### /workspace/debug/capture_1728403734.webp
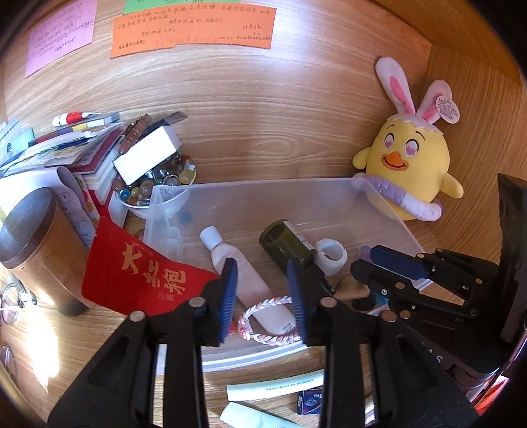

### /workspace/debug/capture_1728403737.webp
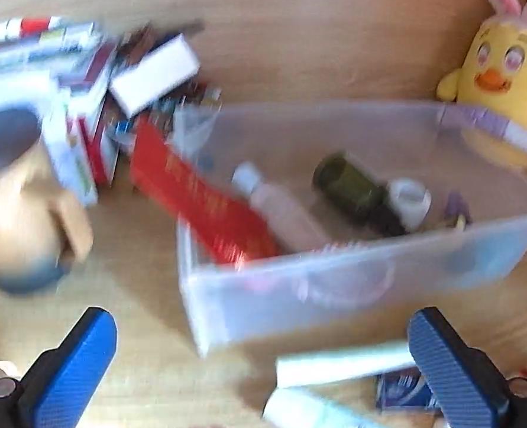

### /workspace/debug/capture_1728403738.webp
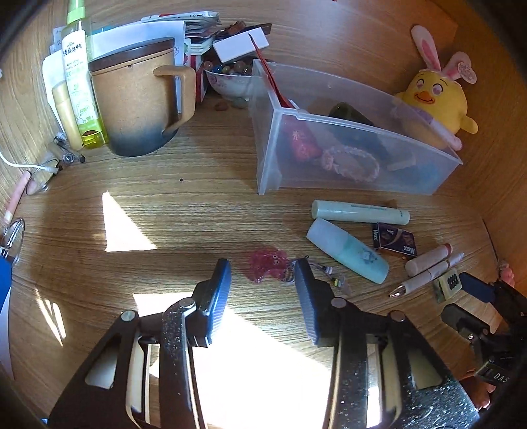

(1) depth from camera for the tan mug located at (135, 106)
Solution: 13.2 centimeters
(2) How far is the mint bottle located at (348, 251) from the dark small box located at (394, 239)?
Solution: 6.0 centimeters
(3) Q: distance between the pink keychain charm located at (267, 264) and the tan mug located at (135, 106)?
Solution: 17.1 centimeters
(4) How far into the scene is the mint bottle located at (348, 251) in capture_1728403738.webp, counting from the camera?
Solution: 13.2 centimeters
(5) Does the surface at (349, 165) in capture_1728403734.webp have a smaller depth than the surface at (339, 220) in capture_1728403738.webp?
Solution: no
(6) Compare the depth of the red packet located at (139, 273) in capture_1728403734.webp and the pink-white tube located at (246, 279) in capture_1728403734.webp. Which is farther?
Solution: the pink-white tube
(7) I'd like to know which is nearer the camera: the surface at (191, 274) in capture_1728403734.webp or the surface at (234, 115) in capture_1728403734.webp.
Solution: the surface at (191, 274) in capture_1728403734.webp
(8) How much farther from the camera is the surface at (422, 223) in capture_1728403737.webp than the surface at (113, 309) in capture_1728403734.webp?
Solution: 21.7 centimeters
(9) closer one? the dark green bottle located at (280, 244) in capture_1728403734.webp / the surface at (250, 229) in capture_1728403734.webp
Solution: the dark green bottle located at (280, 244) in capture_1728403734.webp
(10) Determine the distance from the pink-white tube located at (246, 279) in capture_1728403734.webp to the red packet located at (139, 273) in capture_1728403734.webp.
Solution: 10.7 centimeters
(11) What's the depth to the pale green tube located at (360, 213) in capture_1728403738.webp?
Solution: 15.6 centimeters
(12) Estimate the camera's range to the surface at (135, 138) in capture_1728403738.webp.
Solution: 15.7 centimeters
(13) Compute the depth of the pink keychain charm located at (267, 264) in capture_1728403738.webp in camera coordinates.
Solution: 13.3 centimeters
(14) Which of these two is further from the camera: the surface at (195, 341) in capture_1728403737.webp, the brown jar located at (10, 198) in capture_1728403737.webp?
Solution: the surface at (195, 341) in capture_1728403737.webp
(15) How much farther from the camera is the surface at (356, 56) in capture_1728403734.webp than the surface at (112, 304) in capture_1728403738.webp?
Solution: 11.7 centimeters
